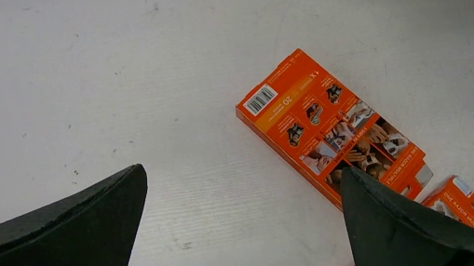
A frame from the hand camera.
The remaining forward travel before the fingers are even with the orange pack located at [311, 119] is 6.5 inches.
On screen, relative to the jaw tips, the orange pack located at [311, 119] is higher.
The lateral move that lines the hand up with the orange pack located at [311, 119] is 2.3 inches to the right.
